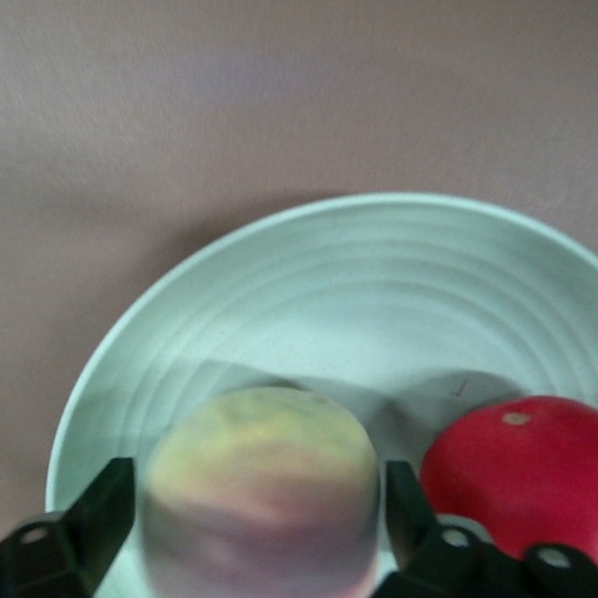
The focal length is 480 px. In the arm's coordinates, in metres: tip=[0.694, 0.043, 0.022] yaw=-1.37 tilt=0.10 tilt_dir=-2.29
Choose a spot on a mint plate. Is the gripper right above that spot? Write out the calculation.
Mint plate: at (393, 280)
Spot straight below the gripper: (264, 476)
Gap right in the picture ≈ 0.047 m
Gap up in the picture ≈ 0.063 m
Picture right, in the arm's axes = (cos(yaw), sin(yaw)) = (cos(-1.37), sin(-1.37)) = (0.199, -0.980)
Picture up, in the arm's axes = (-sin(yaw), cos(yaw)) = (0.980, 0.199)
Move = gap right × picture right + gap up × picture up = 0.047 × (0.199, -0.980) + 0.063 × (0.980, 0.199) = (0.071, -0.034) m
New position = tip + move = (0.694, 0.043) + (0.071, -0.034) = (0.765, 0.009) m
Length of the move = √(0.071² + (-0.034)²) = 0.079 m
Lined up (within 0.02 m)? 0.079 ≥ 0.02, so no
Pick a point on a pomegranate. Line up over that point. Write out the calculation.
Pomegranate: at (561, 481)
Spot straight below the gripper: (264, 476)
Gap right in the picture ≈ 0.080 m
Gap up in the picture ≈ 0.016 m
Picture right, in the arm's axes = (cos(yaw), sin(yaw)) = (cos(-1.37), sin(-1.37)) = (0.199, -0.980)
Picture up, in the arm's axes = (-sin(yaw), cos(yaw)) = (0.980, 0.199)
Move = gap right × picture right + gap up × picture up = 0.080 × (0.199, -0.980) + 0.016 × (0.980, 0.199) = (0.032, -0.075) m
New position = tip + move = (0.694, 0.043) + (0.032, -0.075) = (0.726, -0.032) m
Length of the move = √(0.032² + (-0.075)²) = 0.082 m
Lined up before moving (within 0.02 m)? 0.082 ≥ 0.02, so no
